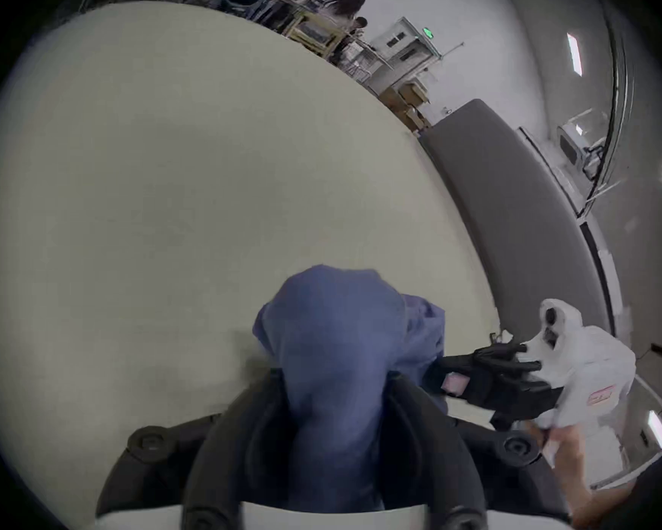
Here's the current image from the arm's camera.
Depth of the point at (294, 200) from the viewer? 21.5 centimetres
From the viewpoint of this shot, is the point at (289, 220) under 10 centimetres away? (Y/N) N
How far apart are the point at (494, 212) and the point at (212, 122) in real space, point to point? 104.7 centimetres
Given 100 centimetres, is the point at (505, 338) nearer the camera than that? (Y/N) Y
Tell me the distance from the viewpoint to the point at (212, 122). 18.2 centimetres
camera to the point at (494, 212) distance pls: 76.9 centimetres
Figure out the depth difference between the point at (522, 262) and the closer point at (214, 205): 50.3 centimetres
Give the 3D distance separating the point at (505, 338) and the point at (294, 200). 89.8 centimetres
